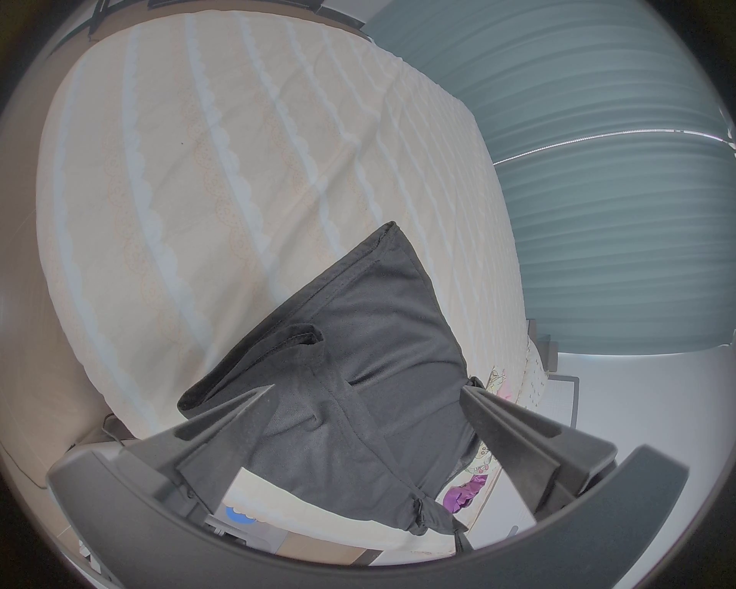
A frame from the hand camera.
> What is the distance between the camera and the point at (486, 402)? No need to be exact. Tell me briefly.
Measured from the camera, the point at (486, 402) is 71 mm away.
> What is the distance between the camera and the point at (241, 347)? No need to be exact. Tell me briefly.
Measured from the camera, the point at (241, 347) is 138 mm away.
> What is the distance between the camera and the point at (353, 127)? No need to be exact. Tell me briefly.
Measured from the camera, the point at (353, 127) is 221 mm away.
